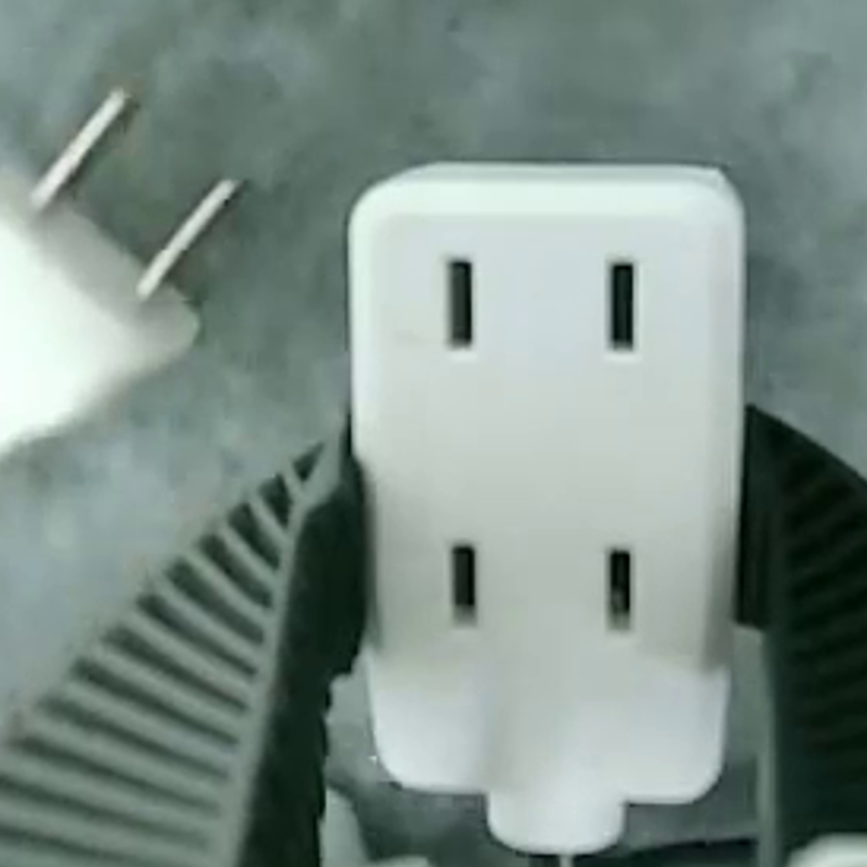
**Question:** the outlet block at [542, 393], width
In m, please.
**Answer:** Just about 0.030 m.

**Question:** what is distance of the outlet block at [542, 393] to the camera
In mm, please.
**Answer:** It's about 111 mm away.

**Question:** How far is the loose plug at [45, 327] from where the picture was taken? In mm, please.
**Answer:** It's about 143 mm away.

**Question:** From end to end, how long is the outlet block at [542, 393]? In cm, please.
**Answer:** Probably 5.8 cm.

